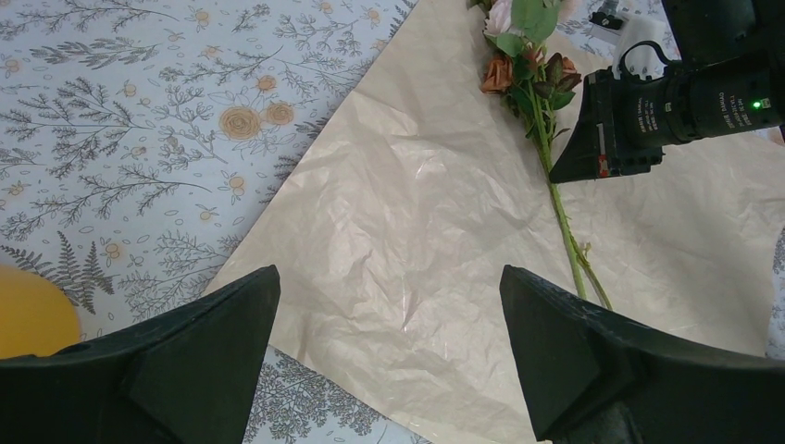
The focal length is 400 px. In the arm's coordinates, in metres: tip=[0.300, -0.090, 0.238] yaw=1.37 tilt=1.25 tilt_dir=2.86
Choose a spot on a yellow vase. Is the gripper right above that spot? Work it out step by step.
Yellow vase: pixel (39, 319)
Going straight down, the gripper lands at: (334, 335)
Gap right in the picture ≈ -0.203 m
Gap up in the picture ≈ 0.000 m
Picture right, in the arm's axes = (cos(yaw), sin(yaw)) = (cos(1.37), sin(1.37)) = (0.199, 0.980)
Picture up, in the arm's axes = (-sin(yaw), cos(yaw)) = (-0.980, 0.199)
Move = gap right × picture right + gap up × picture up = -0.203 × (0.199, 0.980) + 0.000 × (-0.980, 0.199) = (-0.040, -0.199) m
Target = tip + move = (0.300, -0.090) + (-0.040, -0.199) = (0.260, -0.289) m
Distance to move = √((-0.040)² + (-0.199)²) = 0.203 m
Lined up (within 0.02 m)? 0.203 ≥ 0.02, so no
